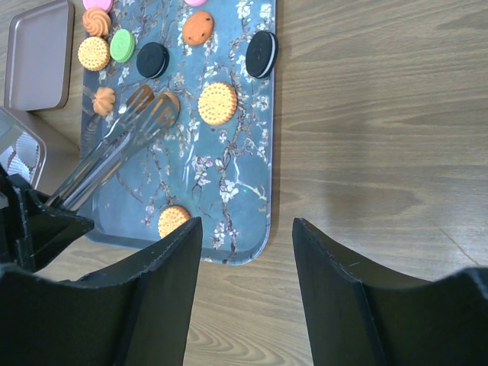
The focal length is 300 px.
Q: Express the orange cookie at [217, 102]'s location in a fingertip-centered frame whose axes match the camera (x right, y forward, z up). Units: centimeters.
A: -3.2, 18.5, 11.0
